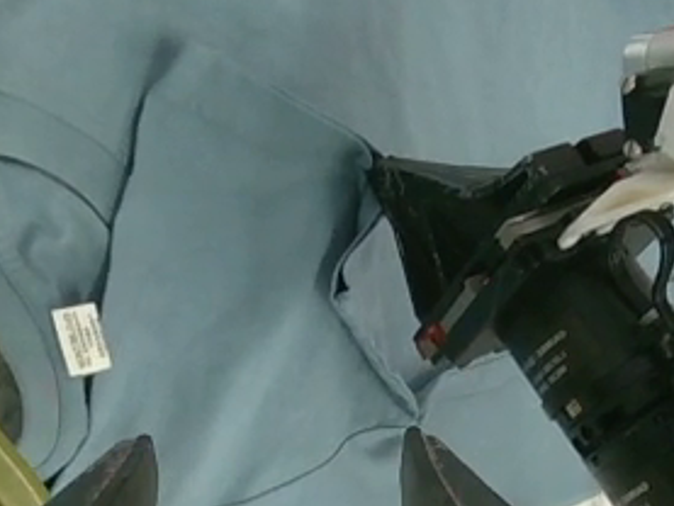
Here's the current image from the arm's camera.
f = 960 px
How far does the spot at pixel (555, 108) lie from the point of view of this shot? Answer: Close to 62.7 centimeters.
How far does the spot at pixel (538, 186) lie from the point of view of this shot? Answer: Close to 32.2 centimeters.
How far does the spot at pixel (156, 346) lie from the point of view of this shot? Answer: Close to 39.2 centimeters.
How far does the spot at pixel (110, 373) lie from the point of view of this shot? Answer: Close to 37.2 centimeters.
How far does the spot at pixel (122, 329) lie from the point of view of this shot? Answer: Close to 37.6 centimeters.
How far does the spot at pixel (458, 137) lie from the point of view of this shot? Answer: Close to 54.9 centimeters.
